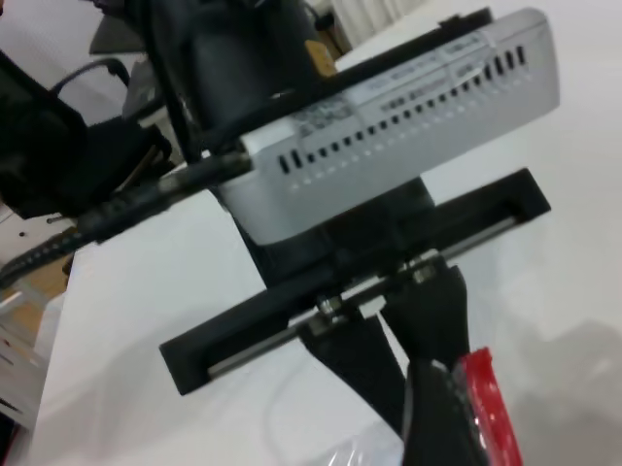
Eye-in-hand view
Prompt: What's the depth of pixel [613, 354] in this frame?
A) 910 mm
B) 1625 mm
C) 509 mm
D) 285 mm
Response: D) 285 mm

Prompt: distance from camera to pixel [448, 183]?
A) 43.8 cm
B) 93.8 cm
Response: A) 43.8 cm

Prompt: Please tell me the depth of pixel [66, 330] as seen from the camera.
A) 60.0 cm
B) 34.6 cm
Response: A) 60.0 cm

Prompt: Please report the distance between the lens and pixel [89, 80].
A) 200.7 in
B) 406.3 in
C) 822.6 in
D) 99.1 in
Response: D) 99.1 in

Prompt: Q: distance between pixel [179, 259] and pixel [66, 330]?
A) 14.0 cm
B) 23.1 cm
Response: A) 14.0 cm

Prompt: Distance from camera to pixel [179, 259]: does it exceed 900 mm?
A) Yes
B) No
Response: B) No

